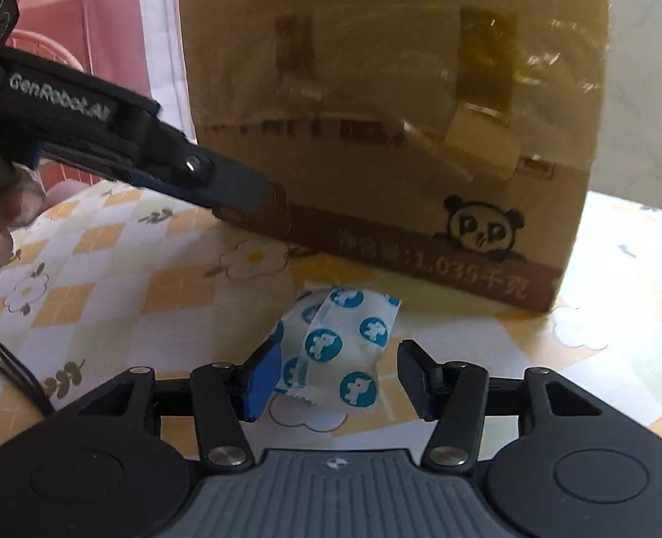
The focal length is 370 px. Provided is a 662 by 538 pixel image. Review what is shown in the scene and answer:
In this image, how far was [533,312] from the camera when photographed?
8.33 inches

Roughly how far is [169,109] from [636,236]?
2.378ft

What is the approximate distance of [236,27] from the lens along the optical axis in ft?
0.685

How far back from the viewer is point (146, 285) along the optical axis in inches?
10.53

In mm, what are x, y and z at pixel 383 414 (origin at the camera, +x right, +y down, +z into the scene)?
(25, 69, 169)

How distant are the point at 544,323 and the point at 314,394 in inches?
5.75

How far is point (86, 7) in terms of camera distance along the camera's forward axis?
387mm

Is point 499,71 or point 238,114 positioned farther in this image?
point 238,114

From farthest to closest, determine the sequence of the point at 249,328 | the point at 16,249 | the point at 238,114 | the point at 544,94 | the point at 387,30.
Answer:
the point at 16,249, the point at 238,114, the point at 249,328, the point at 387,30, the point at 544,94

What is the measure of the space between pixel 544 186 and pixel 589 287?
4.28 inches

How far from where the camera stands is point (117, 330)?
226mm

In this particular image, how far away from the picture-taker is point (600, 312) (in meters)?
0.202

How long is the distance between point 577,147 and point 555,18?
6.4 cm

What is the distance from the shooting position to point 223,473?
54 millimetres

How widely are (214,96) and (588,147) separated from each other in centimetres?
25.0

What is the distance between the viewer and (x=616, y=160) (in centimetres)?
106.7

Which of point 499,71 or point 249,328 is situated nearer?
point 499,71

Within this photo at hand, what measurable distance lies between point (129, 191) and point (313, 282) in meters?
0.334

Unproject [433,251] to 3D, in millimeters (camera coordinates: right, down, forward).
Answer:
(63, -11, 227)

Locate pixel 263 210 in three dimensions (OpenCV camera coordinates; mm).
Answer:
(-54, -46, 293)

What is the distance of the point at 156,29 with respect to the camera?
1.679 feet

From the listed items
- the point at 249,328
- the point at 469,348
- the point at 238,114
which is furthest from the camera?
the point at 238,114

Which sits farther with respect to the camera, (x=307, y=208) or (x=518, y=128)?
(x=307, y=208)
